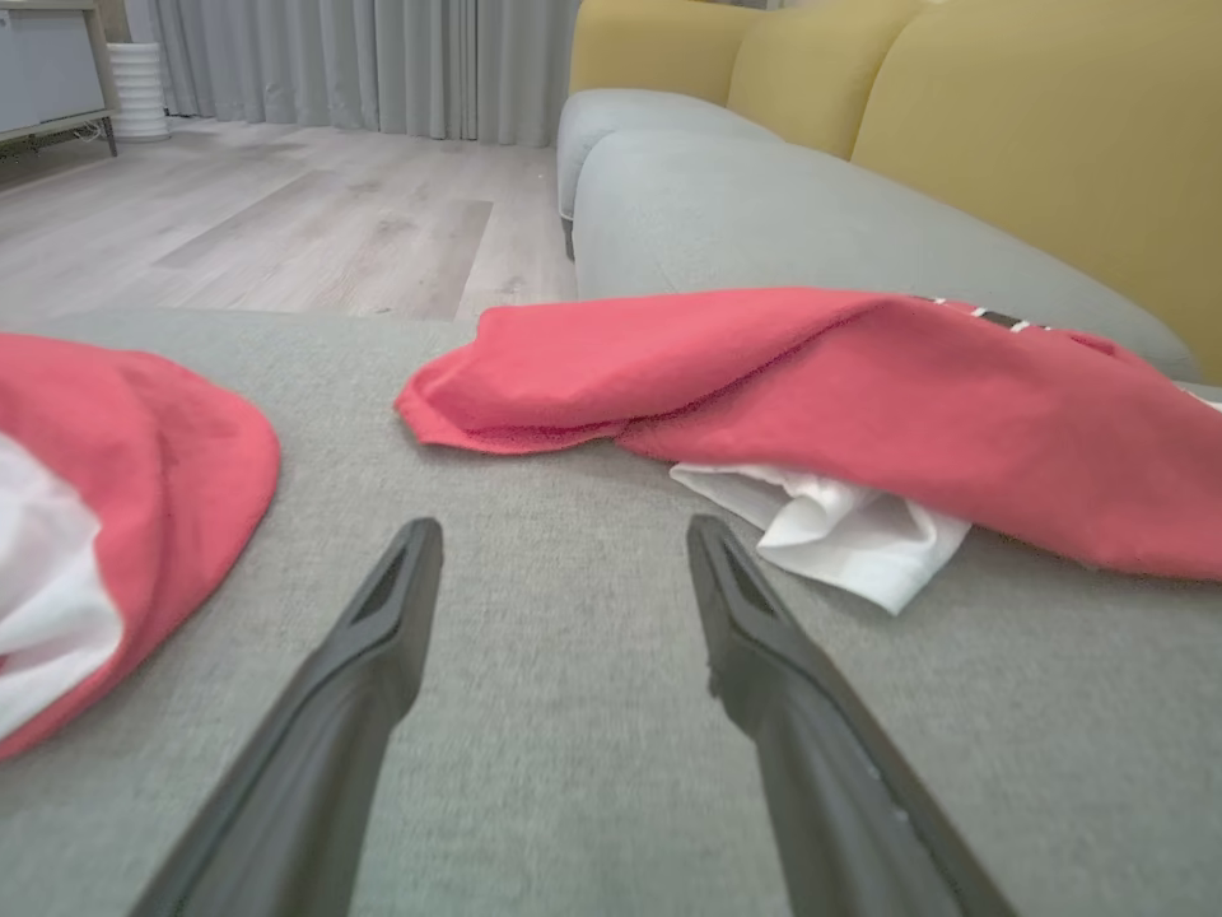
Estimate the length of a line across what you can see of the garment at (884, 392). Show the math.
Actual size ~ 5.8 cm
Endpoints: (868, 487), (902, 296)
Apparent size = sqrt((902 - 868)**2 + (487 - 296)**2) = 194 px
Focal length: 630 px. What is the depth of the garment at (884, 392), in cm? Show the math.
Distance from the camera = focal length * actual size / apparent size = 630 * 5.8 / 194 = 18.8 cm
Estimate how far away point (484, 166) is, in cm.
267.1
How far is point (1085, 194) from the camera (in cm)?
77.5
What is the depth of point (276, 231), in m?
1.674
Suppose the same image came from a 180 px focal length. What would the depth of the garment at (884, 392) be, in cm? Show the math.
Distance from the camera = focal length * actual size / apparent size = 180 * 5.8 / 194 = 5.4 cm
